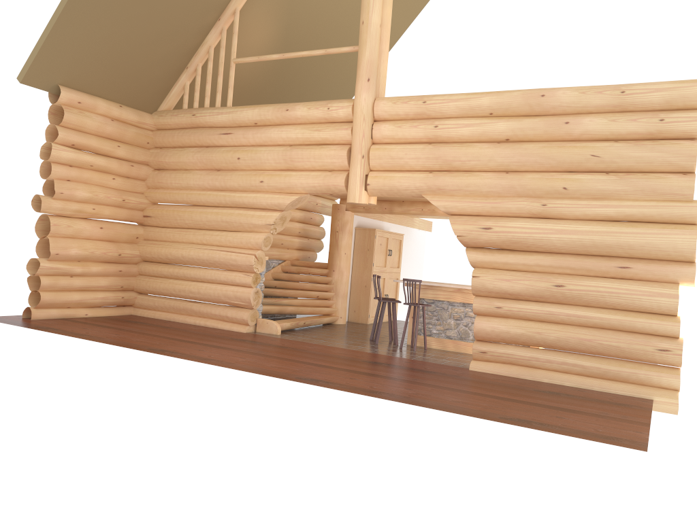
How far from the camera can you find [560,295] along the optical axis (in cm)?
902

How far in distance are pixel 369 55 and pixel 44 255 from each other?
7190 mm

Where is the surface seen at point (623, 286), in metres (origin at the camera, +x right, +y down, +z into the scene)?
(3.93, 0.37, 8.64)

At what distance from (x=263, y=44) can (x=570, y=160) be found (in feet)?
26.0

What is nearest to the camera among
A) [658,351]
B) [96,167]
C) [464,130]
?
[658,351]

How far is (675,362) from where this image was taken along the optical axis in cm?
831

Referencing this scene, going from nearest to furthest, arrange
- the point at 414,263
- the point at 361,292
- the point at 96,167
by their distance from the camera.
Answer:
the point at 96,167 < the point at 361,292 < the point at 414,263

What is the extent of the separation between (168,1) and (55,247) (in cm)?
512

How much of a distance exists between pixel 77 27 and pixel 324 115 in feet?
15.0

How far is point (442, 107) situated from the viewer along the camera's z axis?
33.0ft

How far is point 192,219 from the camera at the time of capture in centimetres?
1252

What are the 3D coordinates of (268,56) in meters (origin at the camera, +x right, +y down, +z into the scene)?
(-1.58, -4.06, 11.96)

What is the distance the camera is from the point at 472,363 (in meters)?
9.58

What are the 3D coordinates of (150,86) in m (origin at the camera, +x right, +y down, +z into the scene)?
(-4.14, -3.65, 12.63)

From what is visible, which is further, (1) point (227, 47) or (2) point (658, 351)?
(1) point (227, 47)

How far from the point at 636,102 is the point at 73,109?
980cm

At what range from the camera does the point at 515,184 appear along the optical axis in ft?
30.8

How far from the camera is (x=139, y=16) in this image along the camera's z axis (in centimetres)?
1126

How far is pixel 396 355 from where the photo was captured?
34.3 feet

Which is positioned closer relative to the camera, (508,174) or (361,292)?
(508,174)

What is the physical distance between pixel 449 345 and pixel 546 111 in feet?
15.3

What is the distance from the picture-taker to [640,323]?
8517 millimetres

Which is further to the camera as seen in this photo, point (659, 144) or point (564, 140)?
point (564, 140)
